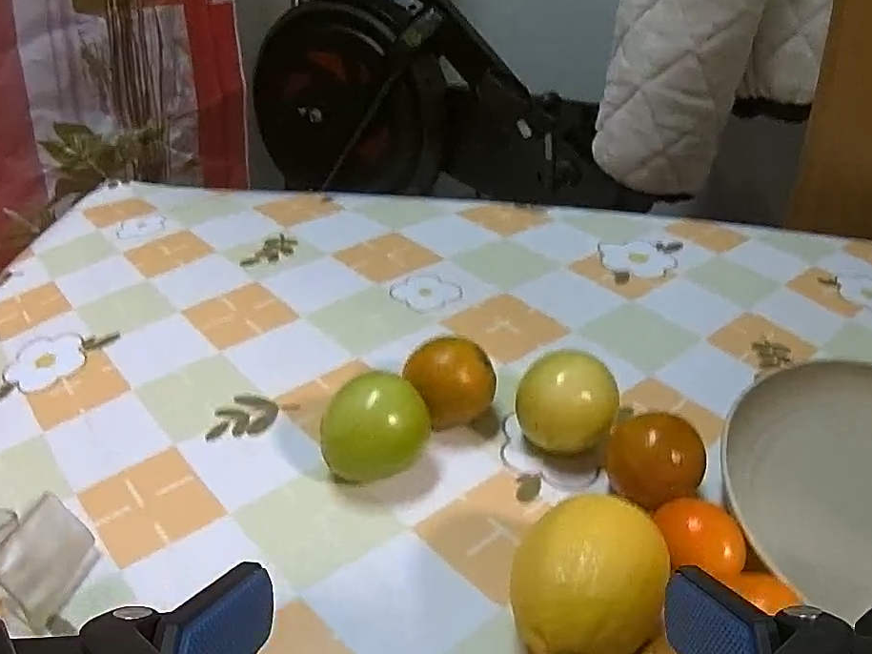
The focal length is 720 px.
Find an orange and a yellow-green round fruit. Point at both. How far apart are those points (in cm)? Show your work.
Orange: at (453, 375), depth: about 32.1 cm
Yellow-green round fruit: at (569, 396), depth: about 31.0 cm
Gap across the image: about 5.2 cm
Depth gap = 32.1 - 31.0 = 1.1 cm
Straight-line distance = sqrt(gap across the image^2 + depth gap^2) = sqrt(5.2^2 + 1.1^2) = 5.3 cm
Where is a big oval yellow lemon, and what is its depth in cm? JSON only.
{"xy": [590, 568], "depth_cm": 22.2}
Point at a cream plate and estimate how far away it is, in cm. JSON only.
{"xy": [871, 486], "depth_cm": 31.3}
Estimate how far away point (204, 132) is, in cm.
104.1
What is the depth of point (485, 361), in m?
0.329
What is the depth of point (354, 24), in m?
1.150
